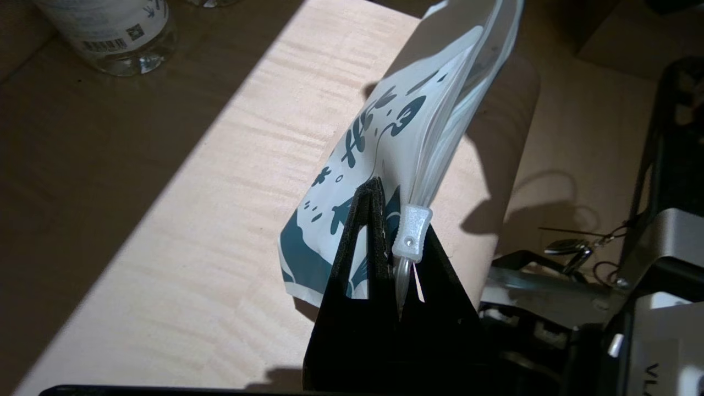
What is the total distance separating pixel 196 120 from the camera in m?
0.24

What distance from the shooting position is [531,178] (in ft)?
3.67

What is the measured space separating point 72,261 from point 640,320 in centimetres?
42.6

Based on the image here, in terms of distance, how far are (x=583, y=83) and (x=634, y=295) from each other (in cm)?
122.3

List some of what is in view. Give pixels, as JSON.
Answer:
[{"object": "bag", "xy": [385, 126]}]

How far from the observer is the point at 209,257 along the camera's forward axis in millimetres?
206

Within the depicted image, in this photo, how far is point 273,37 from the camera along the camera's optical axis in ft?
0.90

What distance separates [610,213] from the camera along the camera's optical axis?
109.6 cm

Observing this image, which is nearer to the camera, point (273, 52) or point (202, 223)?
point (202, 223)

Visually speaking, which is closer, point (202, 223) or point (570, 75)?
point (202, 223)

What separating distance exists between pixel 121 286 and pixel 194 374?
65 mm

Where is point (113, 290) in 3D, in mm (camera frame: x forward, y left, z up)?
(196, 132, -47)

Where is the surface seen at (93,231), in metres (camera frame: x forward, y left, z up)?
(0.208, 0.152, -0.015)

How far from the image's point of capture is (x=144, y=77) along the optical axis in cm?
25.4

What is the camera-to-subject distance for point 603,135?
3.950 ft

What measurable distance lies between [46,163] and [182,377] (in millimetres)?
162

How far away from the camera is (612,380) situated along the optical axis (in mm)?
309
